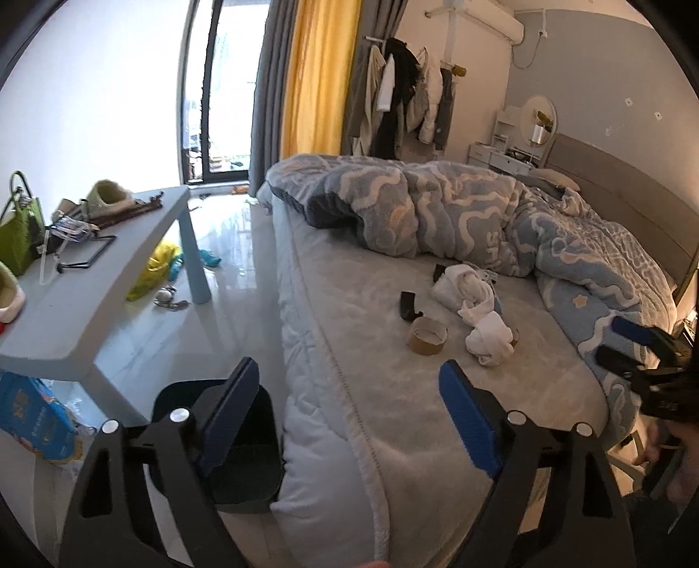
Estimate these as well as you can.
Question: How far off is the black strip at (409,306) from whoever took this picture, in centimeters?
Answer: 35.3 centimeters.

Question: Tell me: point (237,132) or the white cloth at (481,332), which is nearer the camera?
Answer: Going with the white cloth at (481,332).

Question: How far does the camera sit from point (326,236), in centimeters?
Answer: Looks like 51.7 centimeters.

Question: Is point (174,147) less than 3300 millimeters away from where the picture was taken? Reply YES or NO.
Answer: YES

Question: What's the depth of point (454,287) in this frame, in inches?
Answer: Close to 14.6 inches.

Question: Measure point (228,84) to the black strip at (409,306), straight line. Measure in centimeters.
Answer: Straight line: 237.0 centimeters.

